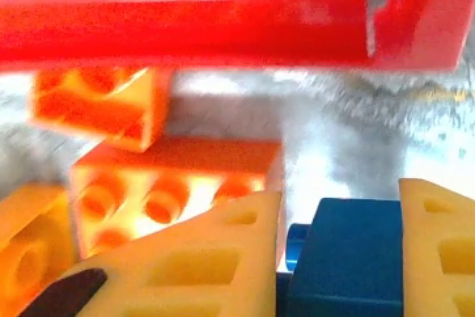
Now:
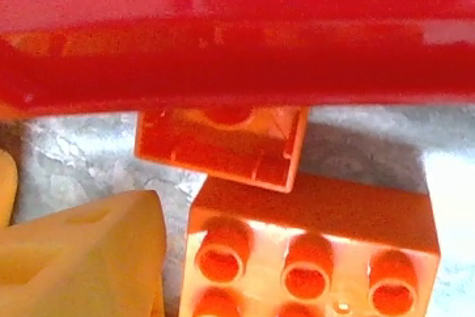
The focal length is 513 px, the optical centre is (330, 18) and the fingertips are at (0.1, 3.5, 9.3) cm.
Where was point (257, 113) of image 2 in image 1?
[121, 86]
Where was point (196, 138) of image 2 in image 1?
[78, 107]
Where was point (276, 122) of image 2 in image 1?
[139, 93]
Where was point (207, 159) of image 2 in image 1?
[84, 122]
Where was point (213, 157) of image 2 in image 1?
[89, 121]
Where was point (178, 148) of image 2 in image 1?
[63, 115]
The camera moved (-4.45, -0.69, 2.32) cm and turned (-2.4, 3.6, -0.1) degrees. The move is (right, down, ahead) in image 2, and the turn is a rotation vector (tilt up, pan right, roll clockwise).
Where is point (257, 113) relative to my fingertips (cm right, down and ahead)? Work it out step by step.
In image 1: (121, 86)
Lens distortion: small
With the camera's turn undone = (121, 86) rotated by (2.4, -3.6, 0.1) degrees = (83, 65)
Disparity in x = 83 - 257 = -174 px
Pixels from centre = 83 - 330 = -247 px
Depth = (focal length · move right - pixels from centre · move ahead) / disparity = (513 · (-4.45) - (-247) · 2.32) / (-174) = (-2282.85 - (-573.04)) / (-174) = -1709.81 / (-174) = 9.8 cm
Right of the camera = (x - centre x) · depth / focal length = (257 - 330) · 9.8 / 513 = -1.4 cm
Down from the camera = (y - centre y) · depth / focal length = (113 - 18) · 9.8 / 513 = 1.8 cm
From the fingertips = (right, down, depth) - fingertips = (-1.4, 1.8, 9.8) - (0.1, 3.5, 9.3) = (-1.5, -1.7, 0.5) cm
Would closing now pinch that exact spot? maybe
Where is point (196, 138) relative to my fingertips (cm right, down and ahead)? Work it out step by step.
In image 1: (78, 107)
Lens distortion: small
With the camera's turn undone = (78, 107) rotated by (2.4, -3.6, 0.1) degrees = (38, 87)
Disparity in x = 38 - 196 = -158 px
Pixels from centre = 38 - 330 = -292 px
Depth = (focal length · move right - pixels from centre · move ahead) / disparity = (513 · (-4.45) - (-292) · 2.32) / (-158) = (-2282.85 - (-677.44)) / (-158) = -1605.41 / (-158) = 10.2 cm
Right of the camera = (x - centre x) · depth / focal length = (196 - 330) · 10.2 / 513 = -2.7 cm
Down from the camera = (y - centre y) · depth / focal length = (138 - 18) · 10.2 / 513 = 2.4 cm
From the fingertips = (right, down, depth) - fingertips = (-2.7, 2.4, 10.2) - (0.1, 3.5, 9.3) = (-2.8, -1.1, 0.9) cm
Would closing now pinch that exact spot? maybe
